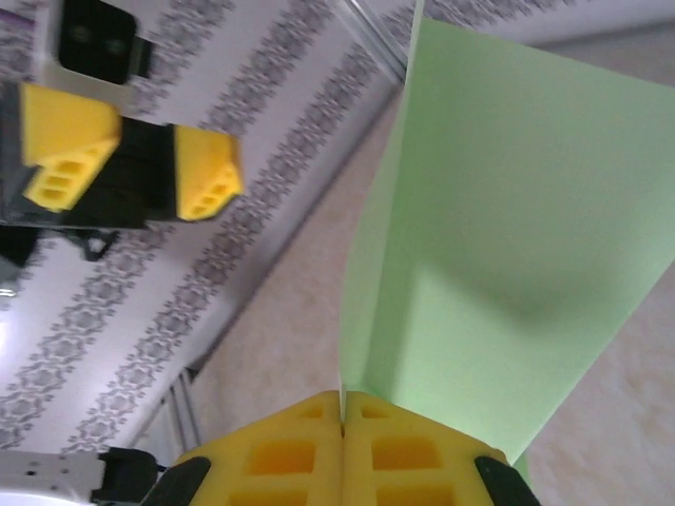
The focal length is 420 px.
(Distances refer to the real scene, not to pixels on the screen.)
> What's the as-the-crow-flies distance from the point at (x=259, y=381) to the point at (x=306, y=424)? No need to be exact.
56 cm
> What distance is the point at (x=505, y=335) from the camera at? No need to be exact.
13 cm
> Distance of the point at (x=421, y=464) from camera < 20 cm? Write 1 for yes and 0 for no.
1
> farther from camera: the point at (x=18, y=272) or the point at (x=259, y=381)?
the point at (x=259, y=381)
> Tell me how much more distant the point at (x=627, y=439) is than the point at (x=589, y=222). No need to be exact.
15 cm
> Estimate how far from the lens the point at (x=306, y=424) is. No need to be exact.
7 cm
> Work out how far the point at (x=421, y=464) is from the point at (x=505, y=335). No need to be exact.
8 cm
> How far is the point at (x=18, y=272) from the point at (x=627, y=439)? No need to be exact.
43 cm
